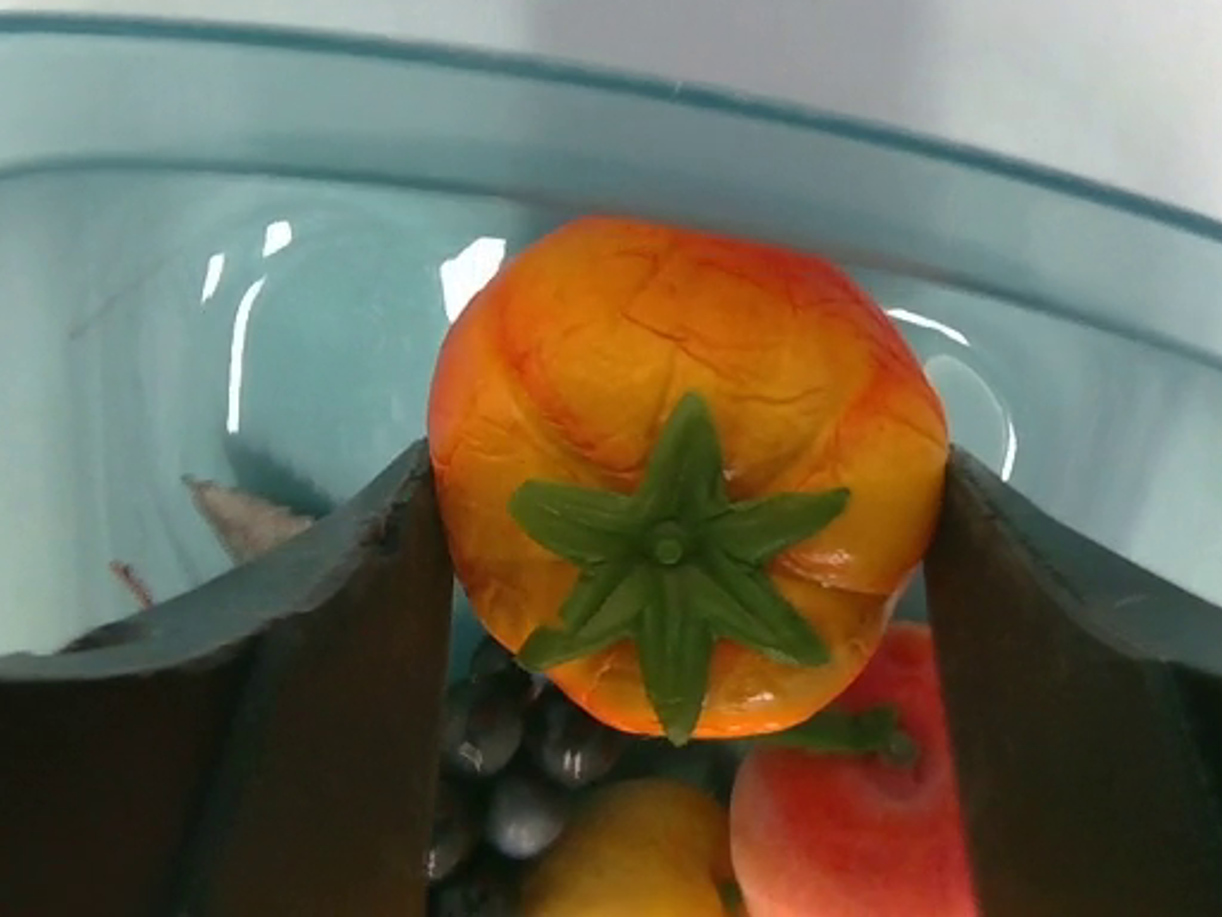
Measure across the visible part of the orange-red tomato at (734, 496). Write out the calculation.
Real size ≈ 6.6 cm
Edge pixels: (429, 435), (930, 535)
Size in the image = √((930 - 429)² + (535 - 435)²) = 511 px
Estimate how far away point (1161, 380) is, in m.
0.191
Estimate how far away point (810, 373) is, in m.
0.112
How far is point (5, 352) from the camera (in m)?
0.185
